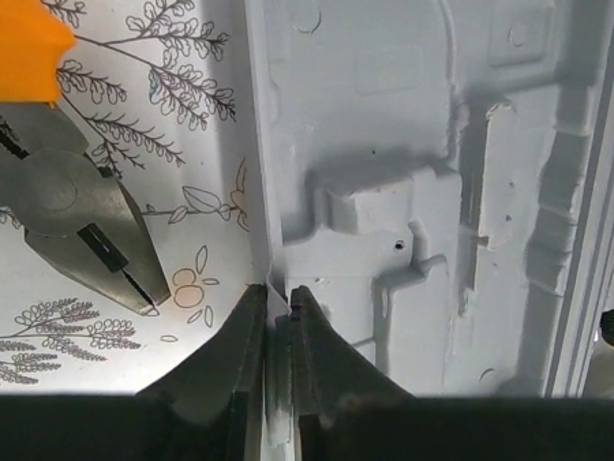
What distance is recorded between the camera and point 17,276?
0.431ft

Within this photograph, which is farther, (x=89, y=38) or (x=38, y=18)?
(x=89, y=38)

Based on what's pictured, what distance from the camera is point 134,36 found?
12.3cm

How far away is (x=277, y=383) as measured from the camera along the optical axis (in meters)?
0.135

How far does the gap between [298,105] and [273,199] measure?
0.089 feet

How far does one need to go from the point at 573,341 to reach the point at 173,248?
0.166 metres

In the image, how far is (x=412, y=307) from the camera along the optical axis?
0.584 feet

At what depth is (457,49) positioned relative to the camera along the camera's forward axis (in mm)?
159

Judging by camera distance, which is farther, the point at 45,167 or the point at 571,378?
the point at 571,378

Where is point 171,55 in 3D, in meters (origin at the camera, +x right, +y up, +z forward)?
(-0.033, 0.043, 0.128)

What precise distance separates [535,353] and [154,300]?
6.52 inches

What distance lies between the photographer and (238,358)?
0.092 m

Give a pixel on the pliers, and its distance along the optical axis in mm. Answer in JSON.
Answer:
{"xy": [57, 188], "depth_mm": 112}

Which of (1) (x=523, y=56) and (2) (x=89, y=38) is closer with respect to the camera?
(2) (x=89, y=38)

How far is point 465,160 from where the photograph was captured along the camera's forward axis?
0.177 metres

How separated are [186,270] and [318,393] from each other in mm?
85

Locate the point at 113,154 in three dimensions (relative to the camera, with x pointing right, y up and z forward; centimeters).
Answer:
(-4.8, 1.9, 13.1)

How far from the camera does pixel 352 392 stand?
0.255 feet

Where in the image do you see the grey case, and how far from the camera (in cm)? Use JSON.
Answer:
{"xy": [397, 60], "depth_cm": 15.2}

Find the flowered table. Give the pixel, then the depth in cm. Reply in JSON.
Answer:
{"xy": [158, 33], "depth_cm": 12.5}
